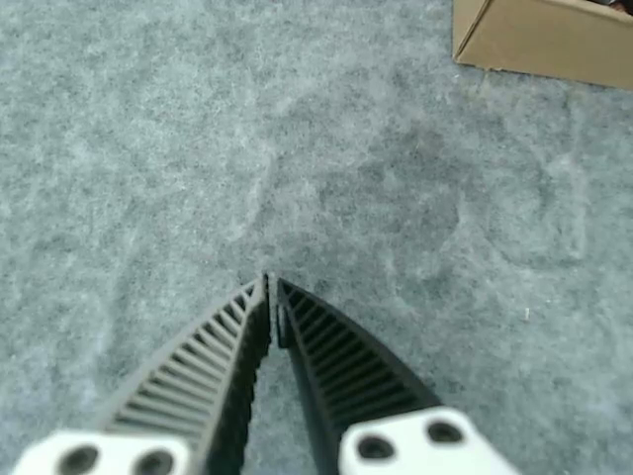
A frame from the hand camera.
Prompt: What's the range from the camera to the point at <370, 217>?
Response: Around 15.2 cm.

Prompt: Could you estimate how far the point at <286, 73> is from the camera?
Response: The point at <286, 73> sits about 16.7 cm away.

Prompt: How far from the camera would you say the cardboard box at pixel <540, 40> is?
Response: It's 15.9 cm away.

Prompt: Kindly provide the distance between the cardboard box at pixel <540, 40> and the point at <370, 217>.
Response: I get 8.8 cm.

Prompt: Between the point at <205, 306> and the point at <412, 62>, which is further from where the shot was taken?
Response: The point at <412, 62> lies farther out.

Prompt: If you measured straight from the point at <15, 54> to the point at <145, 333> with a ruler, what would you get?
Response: I'd say 11.2 cm.

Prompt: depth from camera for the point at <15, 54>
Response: The point at <15, 54> sits about 16.0 cm away.

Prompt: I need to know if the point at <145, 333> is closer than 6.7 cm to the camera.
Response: No

